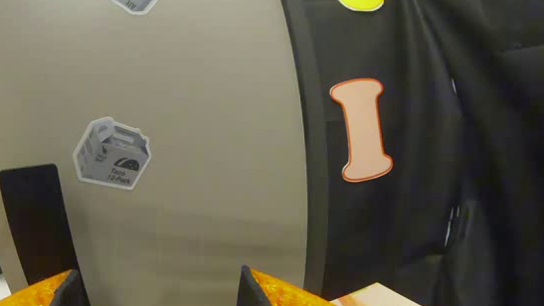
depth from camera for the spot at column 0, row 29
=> About 165 mm.
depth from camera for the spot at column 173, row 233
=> About 235 mm.
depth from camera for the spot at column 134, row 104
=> About 214 mm.
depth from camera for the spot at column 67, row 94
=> About 195 mm.
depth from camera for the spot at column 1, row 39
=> About 167 mm.
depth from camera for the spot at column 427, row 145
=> About 888 mm.
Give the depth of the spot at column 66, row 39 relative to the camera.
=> About 189 mm.
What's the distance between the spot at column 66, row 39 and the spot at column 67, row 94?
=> About 52 mm.
